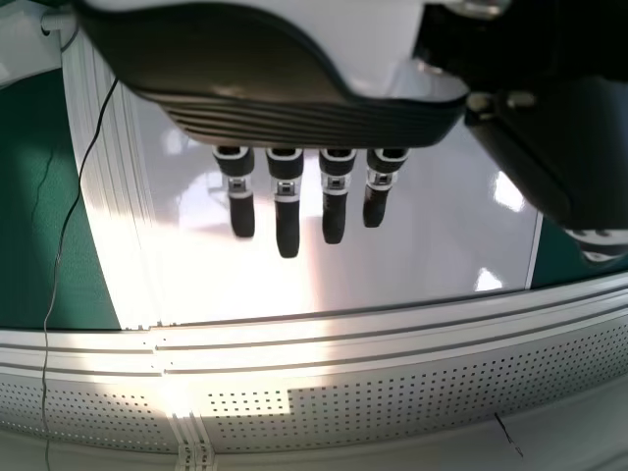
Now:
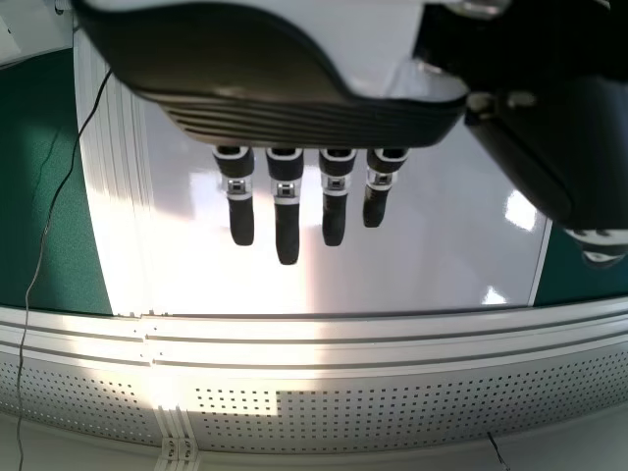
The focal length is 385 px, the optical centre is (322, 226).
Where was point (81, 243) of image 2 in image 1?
[85, 261]
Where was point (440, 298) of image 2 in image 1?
[440, 288]
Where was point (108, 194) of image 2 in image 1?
[108, 210]
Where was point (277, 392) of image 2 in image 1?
[288, 391]
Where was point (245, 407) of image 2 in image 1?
[258, 408]
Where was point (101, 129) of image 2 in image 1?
[97, 147]
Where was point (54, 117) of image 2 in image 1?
[47, 138]
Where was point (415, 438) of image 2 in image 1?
[425, 424]
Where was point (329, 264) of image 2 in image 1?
[330, 262]
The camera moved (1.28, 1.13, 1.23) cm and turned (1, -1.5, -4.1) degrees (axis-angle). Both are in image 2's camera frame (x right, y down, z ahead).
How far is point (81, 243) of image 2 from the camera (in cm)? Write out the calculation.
Match in image 1: (85, 261)
Lens distortion: too large to triangulate
Depth ≈ 51.2 cm
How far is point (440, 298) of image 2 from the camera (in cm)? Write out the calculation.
Match in image 1: (440, 288)
Lens distortion: small
Corrected for the turn = (440, 288) rotated by (-1, 1.5, 4.1) degrees = (446, 304)
Parallax in x = 446 - 440 = 6 px, too small to triangulate
Depth ≈ 55.2 cm
